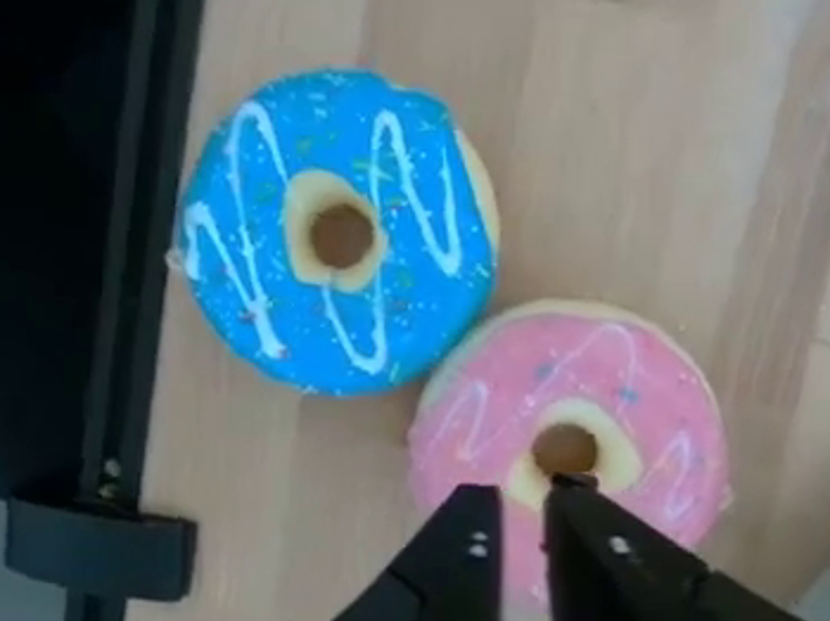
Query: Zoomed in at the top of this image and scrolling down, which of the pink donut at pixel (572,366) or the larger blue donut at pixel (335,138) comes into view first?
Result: The larger blue donut.
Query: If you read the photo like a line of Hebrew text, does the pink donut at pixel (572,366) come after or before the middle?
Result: Before.
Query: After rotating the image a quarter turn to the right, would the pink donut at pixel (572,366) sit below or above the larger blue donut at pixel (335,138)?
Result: Below.
